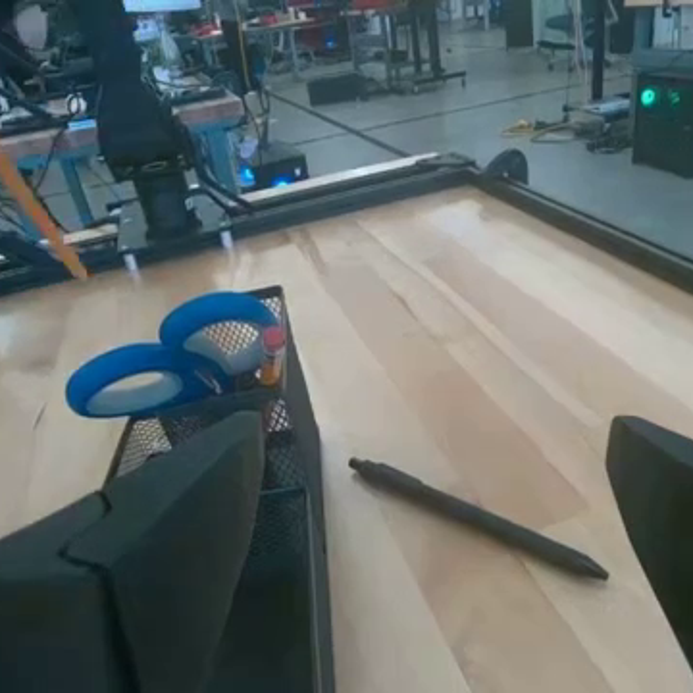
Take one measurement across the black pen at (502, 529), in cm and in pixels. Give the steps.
Actual span ≈ 14.5 cm
Edge pixels: (351, 462), (606, 575)
Span in pixels = sqrt((606 - 351)^2 + (575 - 462)^2) = 279 px
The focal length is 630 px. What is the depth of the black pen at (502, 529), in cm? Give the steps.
Distance from the camera = focal length * actual span / span in pixels = 630 * 14.5 / 279 = 32.7 cm
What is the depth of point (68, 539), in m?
0.061
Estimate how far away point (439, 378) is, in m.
0.428
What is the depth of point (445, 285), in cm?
55.7
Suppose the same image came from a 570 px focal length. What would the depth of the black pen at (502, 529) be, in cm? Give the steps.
Distance from the camera = focal length * actual span / span in pixels = 570 * 14.5 / 279 = 29.6 cm
